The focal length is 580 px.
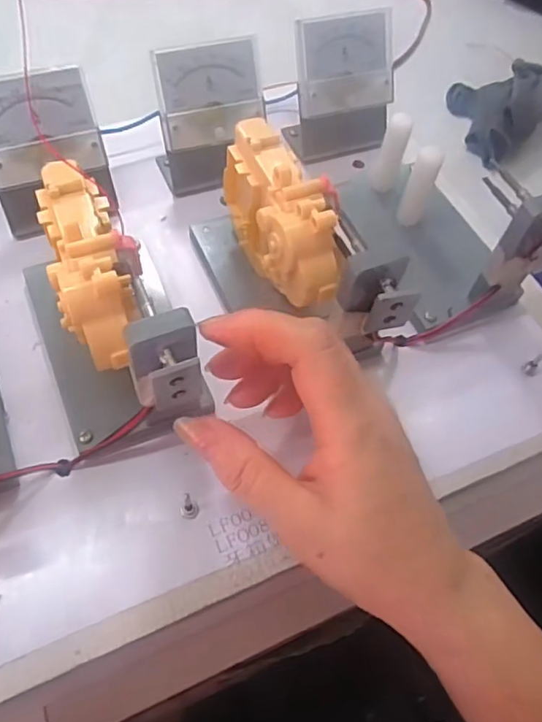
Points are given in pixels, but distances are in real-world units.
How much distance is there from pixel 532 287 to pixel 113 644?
30.0cm

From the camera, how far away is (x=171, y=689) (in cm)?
30.6

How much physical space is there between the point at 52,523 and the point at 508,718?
208mm

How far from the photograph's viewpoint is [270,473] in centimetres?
22.3

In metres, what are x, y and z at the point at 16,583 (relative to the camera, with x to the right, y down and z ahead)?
(-0.109, 0.096, 0.246)

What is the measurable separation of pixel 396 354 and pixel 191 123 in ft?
0.604

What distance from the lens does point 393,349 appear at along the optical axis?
1.074 feet

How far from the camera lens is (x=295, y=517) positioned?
221 millimetres

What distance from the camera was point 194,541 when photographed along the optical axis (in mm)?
263

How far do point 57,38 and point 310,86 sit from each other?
1.165 ft

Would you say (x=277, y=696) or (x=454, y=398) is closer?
(x=454, y=398)

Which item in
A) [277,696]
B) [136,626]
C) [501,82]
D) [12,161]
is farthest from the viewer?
[501,82]

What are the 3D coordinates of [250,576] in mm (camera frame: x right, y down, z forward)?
(-9, 96, 257)

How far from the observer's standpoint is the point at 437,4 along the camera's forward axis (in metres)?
0.643

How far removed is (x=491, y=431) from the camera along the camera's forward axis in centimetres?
30.6

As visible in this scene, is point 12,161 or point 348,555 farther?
point 12,161

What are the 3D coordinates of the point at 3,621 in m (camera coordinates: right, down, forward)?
(-0.112, 0.109, 0.238)

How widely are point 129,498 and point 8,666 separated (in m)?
0.081

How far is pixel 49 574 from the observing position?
0.819ft

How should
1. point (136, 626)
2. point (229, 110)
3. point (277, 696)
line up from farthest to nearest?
point (277, 696), point (229, 110), point (136, 626)

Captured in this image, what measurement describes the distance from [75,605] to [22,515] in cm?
4.8

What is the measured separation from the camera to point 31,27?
0.568m

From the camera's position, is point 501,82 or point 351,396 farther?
point 501,82
